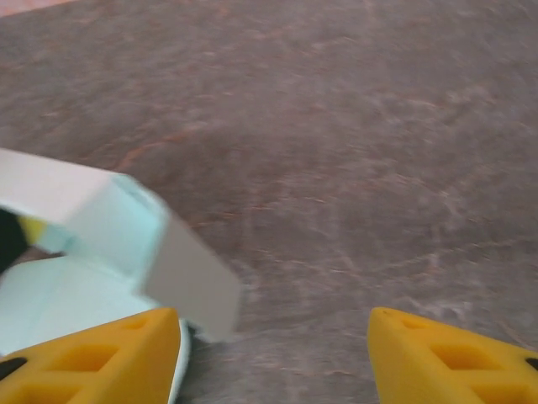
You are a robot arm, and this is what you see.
Q1. How far apart are the jaw tips and the box at (101, 223)? Report lengths in m.
A1. about 0.118 meters

